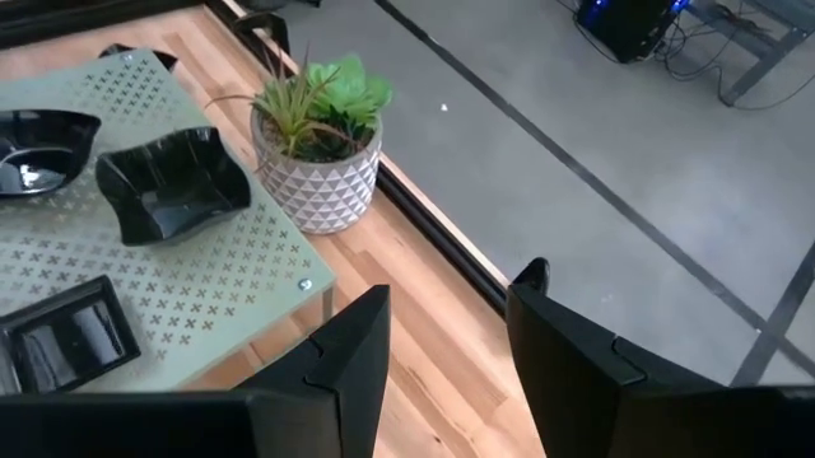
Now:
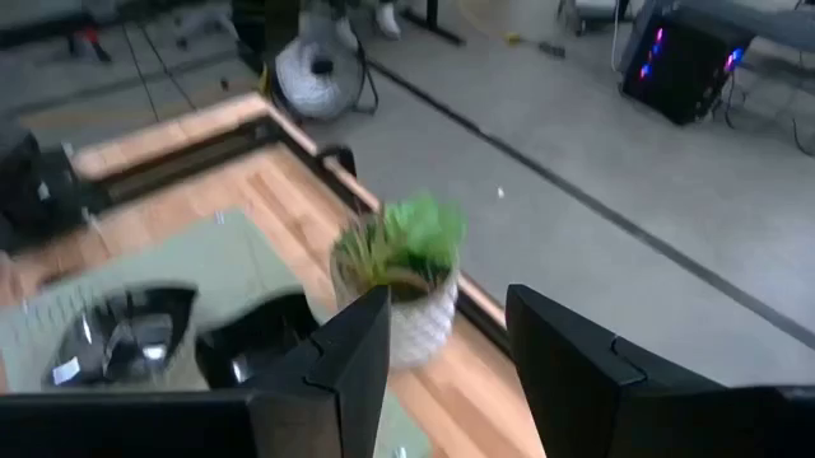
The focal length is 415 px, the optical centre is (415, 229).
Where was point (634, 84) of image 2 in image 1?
[587, 15]
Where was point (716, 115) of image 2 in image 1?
[657, 56]
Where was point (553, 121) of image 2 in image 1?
[504, 40]
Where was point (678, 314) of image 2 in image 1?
[588, 236]
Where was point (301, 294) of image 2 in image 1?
[213, 132]
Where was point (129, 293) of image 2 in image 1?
[16, 111]
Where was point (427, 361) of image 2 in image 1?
[345, 228]
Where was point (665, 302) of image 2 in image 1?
[579, 224]
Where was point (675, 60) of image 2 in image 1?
out of view
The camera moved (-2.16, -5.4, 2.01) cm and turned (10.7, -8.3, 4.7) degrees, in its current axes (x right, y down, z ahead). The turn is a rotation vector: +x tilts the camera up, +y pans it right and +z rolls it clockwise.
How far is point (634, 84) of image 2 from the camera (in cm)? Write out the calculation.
Same point in image 1: (587, 15)
Lens distortion: small
Corrected for the turn = (587, 15) rotated by (-10.7, 8.3, -4.7) degrees = (630, 80)
Disparity in x = 630 − 634 = -4 px, too small to triangulate
Depth ≈ 256.1 cm
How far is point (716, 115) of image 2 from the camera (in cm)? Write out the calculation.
Same point in image 1: (657, 56)
Lens distortion: small
Corrected for the turn = (657, 56) rotated by (-10.7, 8.3, -4.7) degrees = (713, 108)
Disparity in y = 108 − 115 = -7 px, too small to triangulate
Depth ≈ 245.5 cm
